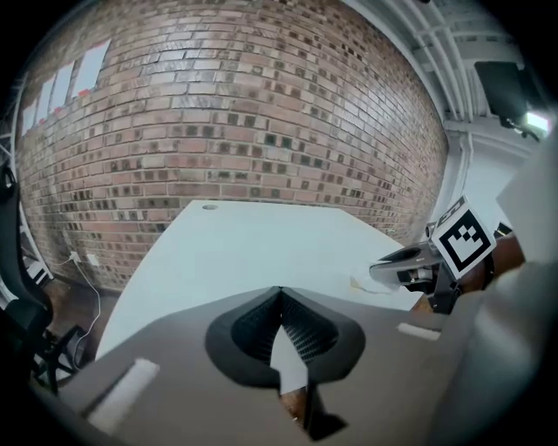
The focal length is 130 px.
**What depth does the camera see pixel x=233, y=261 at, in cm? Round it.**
Approximately 23 cm.

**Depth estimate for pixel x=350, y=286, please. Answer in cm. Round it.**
Approximately 21 cm.

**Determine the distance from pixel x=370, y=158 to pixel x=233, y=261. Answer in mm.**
Approximately 976 mm.

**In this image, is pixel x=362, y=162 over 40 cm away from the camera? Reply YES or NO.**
YES.

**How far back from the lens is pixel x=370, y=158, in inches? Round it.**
Approximately 28 in.

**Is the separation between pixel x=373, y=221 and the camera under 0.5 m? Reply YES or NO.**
NO.

